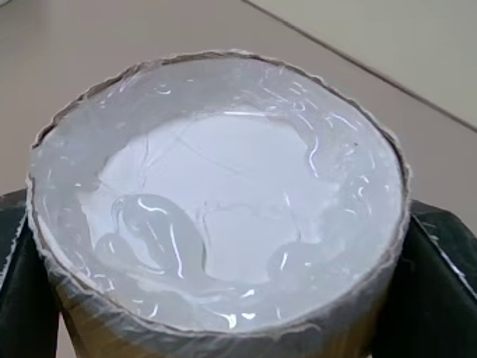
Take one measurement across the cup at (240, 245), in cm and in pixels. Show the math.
Actual span ≈ 4.7 cm
Endpoints: (38, 245), (400, 245)
Span in the image = 400 - 38 = 362 px
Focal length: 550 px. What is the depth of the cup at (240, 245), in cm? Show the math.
Depth = focal length × actual span / span in the image = 550 × 4.7 / 362 = 7.1 cm
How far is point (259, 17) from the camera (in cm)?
27.2
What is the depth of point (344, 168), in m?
0.080
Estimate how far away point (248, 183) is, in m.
0.081
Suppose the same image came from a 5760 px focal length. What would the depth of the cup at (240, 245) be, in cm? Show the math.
Depth = focal length × actual span / span in the image = 5760 × 4.7 / 362 = 74.8 cm
